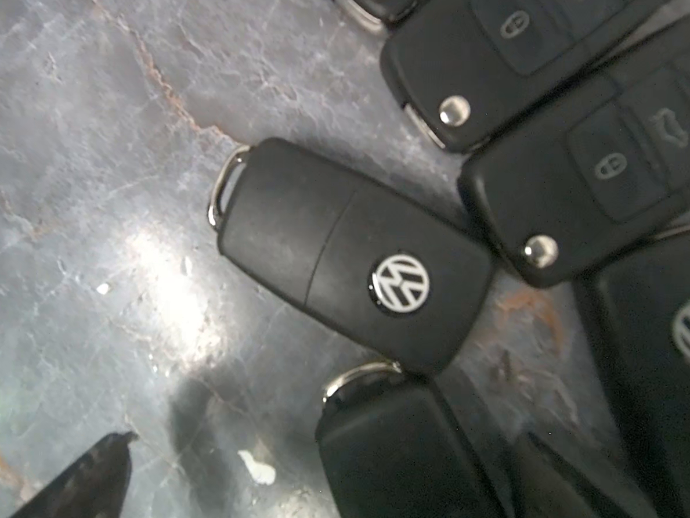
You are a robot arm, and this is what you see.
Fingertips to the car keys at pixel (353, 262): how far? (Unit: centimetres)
4 cm
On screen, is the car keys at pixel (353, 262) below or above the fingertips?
above
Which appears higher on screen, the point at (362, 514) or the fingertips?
the fingertips
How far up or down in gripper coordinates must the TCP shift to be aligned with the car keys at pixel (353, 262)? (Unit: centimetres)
up by 4 cm
